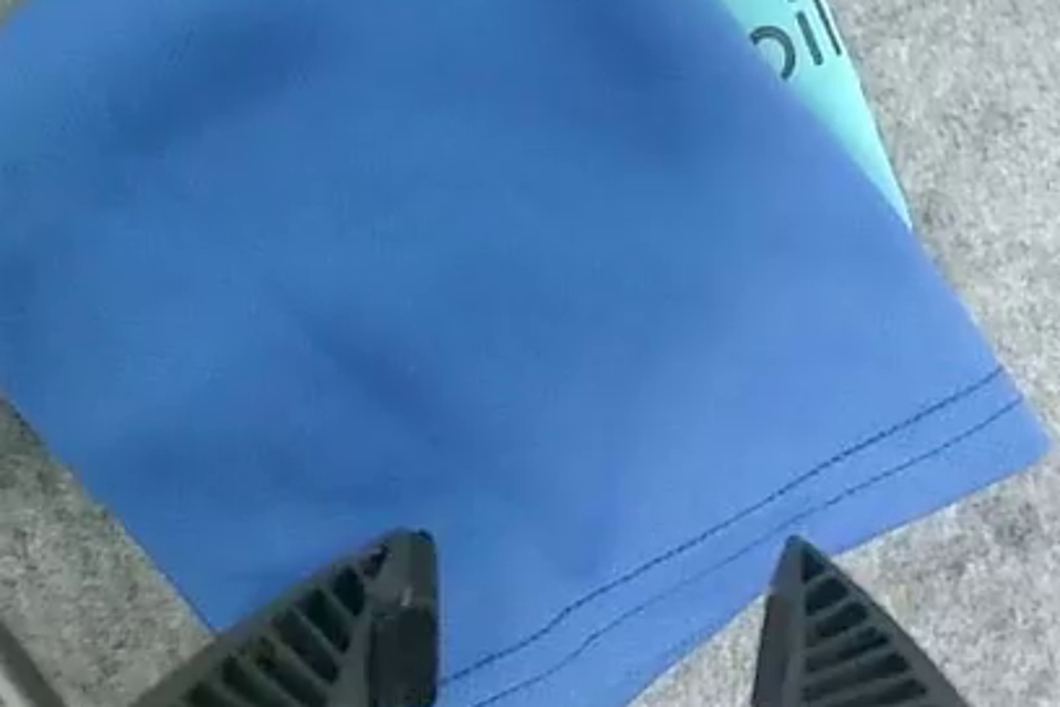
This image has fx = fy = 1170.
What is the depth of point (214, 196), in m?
0.201
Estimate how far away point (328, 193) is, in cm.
20.5
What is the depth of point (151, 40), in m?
0.199
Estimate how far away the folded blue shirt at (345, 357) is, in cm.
21.5
